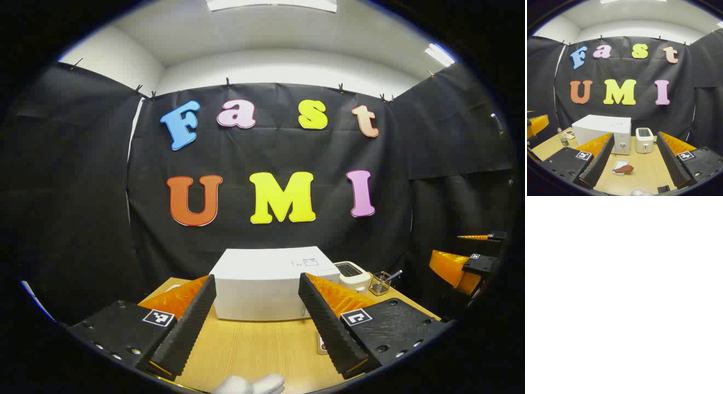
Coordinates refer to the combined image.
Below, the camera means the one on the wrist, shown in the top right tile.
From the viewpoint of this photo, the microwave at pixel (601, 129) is 49 cm away.
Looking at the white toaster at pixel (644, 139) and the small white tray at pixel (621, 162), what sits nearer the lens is the small white tray.
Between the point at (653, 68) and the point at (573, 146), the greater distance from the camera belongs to the point at (653, 68).
